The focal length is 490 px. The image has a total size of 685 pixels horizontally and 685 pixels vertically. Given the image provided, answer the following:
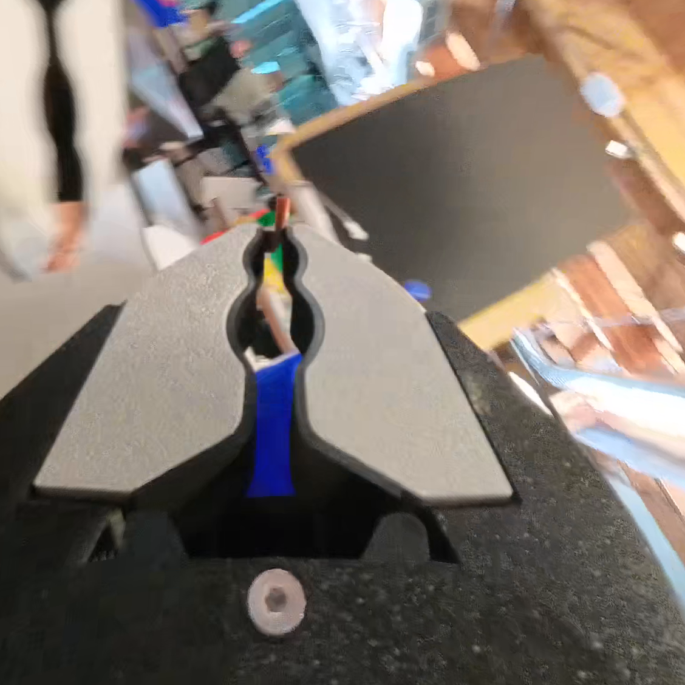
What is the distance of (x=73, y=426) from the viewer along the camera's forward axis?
2.74 inches

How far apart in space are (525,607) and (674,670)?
16 mm

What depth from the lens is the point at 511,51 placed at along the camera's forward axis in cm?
439.5

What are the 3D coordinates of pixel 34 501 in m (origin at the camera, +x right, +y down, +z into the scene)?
(-0.040, 0.020, 0.062)

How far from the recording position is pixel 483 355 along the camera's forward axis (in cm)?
9.2

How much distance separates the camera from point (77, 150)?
14.6 cm

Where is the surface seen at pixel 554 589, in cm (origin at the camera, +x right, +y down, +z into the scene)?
(2.2, 2.6, 6.5)

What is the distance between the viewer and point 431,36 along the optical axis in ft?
14.241

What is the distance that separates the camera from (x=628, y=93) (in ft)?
10.469

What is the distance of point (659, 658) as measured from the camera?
0.062m

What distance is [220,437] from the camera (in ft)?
0.237

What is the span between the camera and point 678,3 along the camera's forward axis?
286.1 cm

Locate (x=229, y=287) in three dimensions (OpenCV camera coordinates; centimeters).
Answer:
(-2.4, -1.2, 9.8)
